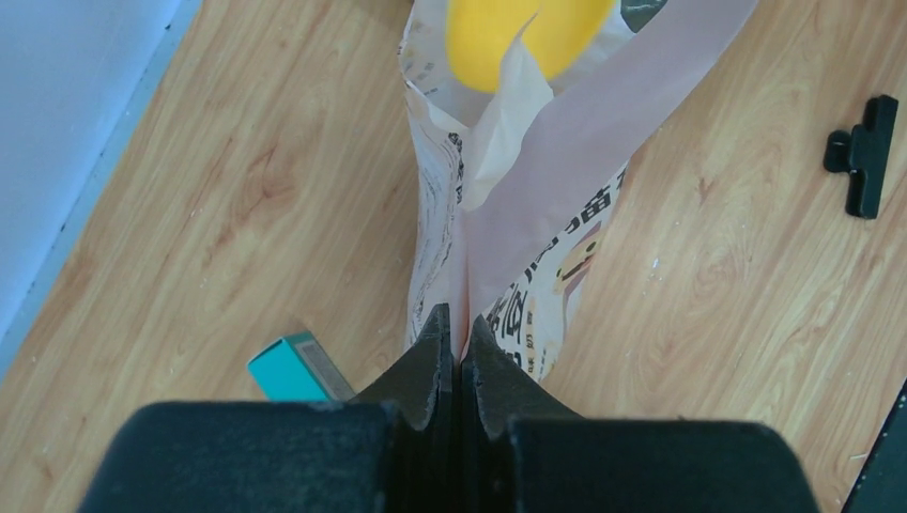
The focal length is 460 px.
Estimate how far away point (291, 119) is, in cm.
43.0
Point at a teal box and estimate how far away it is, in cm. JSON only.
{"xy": [293, 369], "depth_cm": 36.4}
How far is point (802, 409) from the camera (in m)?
0.369
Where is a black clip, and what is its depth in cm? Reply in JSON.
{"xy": [865, 151], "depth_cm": 36.7}
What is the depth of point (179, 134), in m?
0.440
